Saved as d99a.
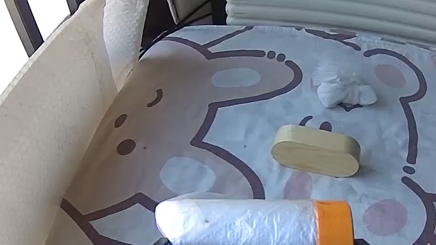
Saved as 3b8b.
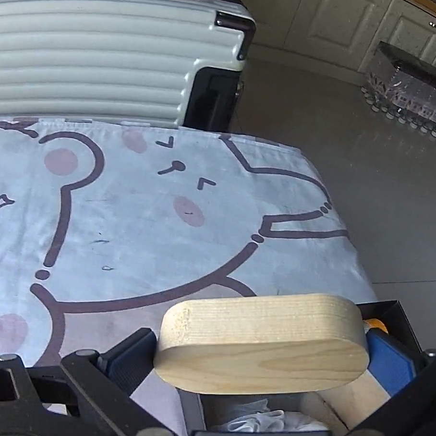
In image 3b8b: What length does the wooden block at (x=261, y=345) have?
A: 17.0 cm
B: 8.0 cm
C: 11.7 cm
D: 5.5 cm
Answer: B
